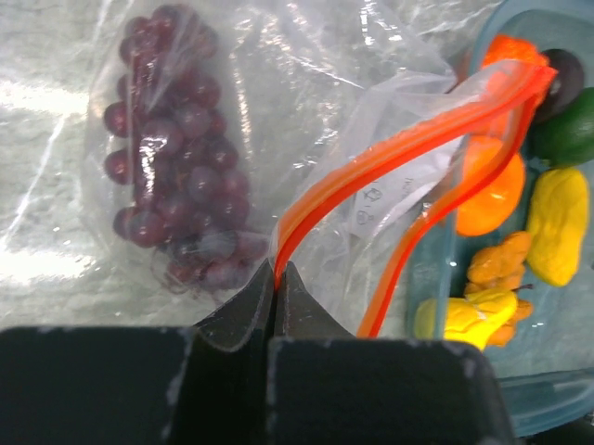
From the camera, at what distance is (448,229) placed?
0.263 m

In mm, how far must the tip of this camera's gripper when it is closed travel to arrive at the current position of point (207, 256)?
110

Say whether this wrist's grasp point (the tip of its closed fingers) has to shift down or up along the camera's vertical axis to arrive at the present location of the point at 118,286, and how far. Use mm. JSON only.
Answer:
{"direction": "down", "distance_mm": 26}

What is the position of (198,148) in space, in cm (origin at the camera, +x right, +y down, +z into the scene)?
(-6.5, -5.1, 24.1)

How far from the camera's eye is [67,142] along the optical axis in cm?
23.0

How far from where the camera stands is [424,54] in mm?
318

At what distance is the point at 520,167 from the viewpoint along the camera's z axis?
29.8 centimetres

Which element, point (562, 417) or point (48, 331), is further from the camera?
point (562, 417)

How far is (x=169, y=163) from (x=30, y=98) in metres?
0.091

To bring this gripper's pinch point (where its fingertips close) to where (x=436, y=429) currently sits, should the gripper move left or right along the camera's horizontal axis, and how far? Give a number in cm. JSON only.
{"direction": "right", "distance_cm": 1.7}

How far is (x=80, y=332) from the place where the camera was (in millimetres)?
34

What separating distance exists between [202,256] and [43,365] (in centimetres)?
21.7

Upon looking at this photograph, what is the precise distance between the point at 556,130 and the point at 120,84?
371mm

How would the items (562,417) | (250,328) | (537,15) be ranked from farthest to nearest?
(562,417) → (537,15) → (250,328)

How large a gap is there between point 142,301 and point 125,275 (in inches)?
0.89

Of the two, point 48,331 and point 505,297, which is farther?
point 505,297

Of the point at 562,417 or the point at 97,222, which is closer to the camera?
the point at 97,222

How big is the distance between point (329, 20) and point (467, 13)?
14.3 cm

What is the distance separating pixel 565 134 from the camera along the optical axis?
0.333 m

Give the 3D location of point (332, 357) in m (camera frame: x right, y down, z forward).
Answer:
(0.003, 0.012, 0.032)

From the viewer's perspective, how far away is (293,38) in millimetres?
274

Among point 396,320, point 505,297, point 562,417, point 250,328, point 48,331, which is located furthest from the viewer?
point 562,417

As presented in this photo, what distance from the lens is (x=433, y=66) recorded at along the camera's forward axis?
0.323 metres

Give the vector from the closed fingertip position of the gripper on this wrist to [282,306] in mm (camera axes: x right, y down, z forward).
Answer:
(2, 4, -52)

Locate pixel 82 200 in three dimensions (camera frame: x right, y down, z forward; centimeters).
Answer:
(-14.1, -1.6, 23.8)

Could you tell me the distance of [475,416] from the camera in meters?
0.029

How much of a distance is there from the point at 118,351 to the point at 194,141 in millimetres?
223
